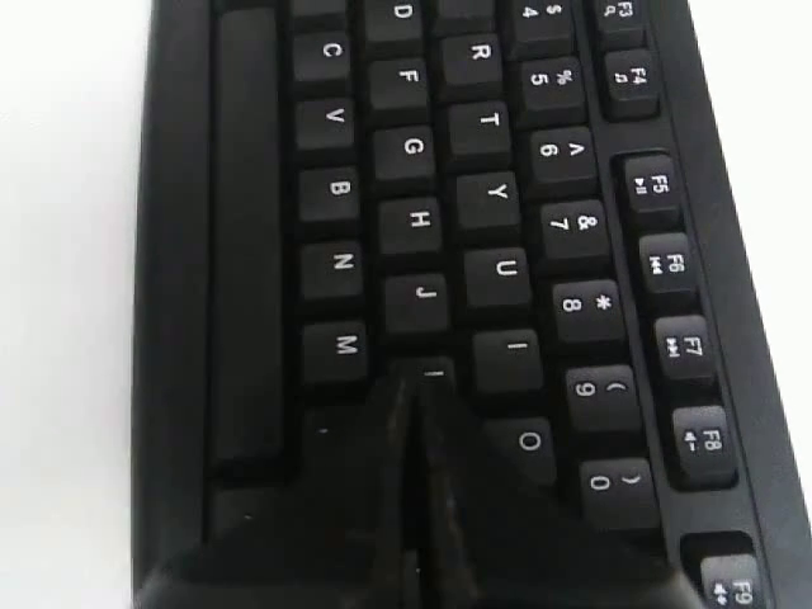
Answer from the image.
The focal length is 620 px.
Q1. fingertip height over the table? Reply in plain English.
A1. To bring its tips level with the table, the hand must descend 3.0 cm.

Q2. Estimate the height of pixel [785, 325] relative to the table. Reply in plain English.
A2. Relative to the table, the height of pixel [785, 325] is 0.0 cm.

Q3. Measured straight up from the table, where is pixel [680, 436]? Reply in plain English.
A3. Relative to the table, the height of pixel [680, 436] is 1.9 cm.

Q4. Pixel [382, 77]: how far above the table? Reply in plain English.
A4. Pixel [382, 77] is 1.6 cm above the table.

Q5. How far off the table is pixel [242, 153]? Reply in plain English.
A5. Pixel [242, 153] is 1.5 cm above the table.

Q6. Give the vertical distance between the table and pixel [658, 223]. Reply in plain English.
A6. Pixel [658, 223] is 1.7 cm above the table.

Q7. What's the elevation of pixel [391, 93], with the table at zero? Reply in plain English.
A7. Pixel [391, 93] is 1.6 cm above the table.

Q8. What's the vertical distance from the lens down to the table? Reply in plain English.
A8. The camera is 15.5 cm above the table.

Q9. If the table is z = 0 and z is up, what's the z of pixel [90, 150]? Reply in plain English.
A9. Pixel [90, 150] is 0.0 cm above the table.

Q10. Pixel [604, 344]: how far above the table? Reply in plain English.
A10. Pixel [604, 344] is 1.8 cm above the table.

